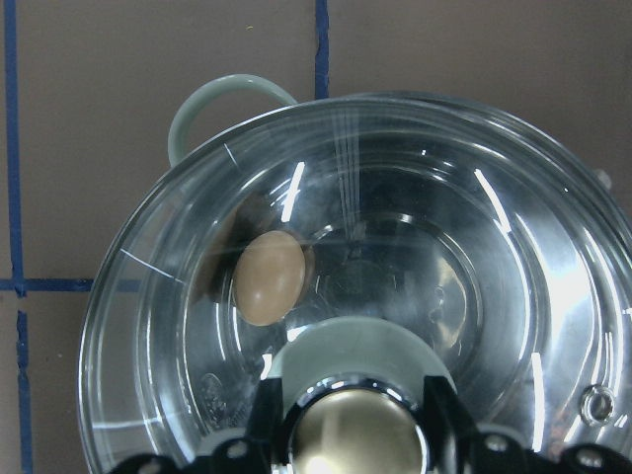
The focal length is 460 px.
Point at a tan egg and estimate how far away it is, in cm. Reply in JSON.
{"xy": [269, 280], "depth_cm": 26.7}
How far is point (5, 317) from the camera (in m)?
0.364
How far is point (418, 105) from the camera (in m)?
0.195
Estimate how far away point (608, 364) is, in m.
0.211
